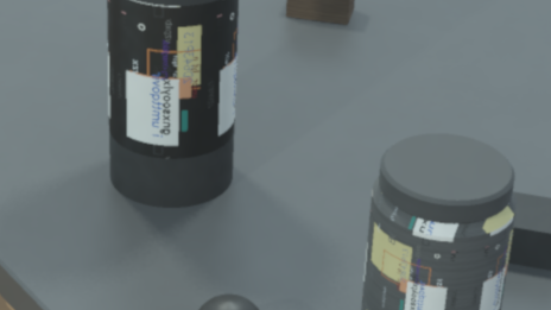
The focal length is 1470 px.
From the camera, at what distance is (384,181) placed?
2.593 ft

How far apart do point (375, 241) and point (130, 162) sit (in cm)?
26.9

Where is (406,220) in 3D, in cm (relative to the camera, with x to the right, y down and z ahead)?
(7.0, 3.5, 78.1)

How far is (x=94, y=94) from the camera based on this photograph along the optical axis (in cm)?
116.4

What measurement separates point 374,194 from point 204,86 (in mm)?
220

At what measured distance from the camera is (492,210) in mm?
777

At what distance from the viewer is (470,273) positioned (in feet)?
2.587

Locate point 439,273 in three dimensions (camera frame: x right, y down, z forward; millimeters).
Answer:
(88, 64, 786)

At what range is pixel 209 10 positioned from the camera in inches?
37.79

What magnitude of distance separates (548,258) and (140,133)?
0.288 m

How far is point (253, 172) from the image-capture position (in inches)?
42.28

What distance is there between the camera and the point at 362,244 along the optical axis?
3.284 feet

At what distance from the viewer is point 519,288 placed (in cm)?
96.4
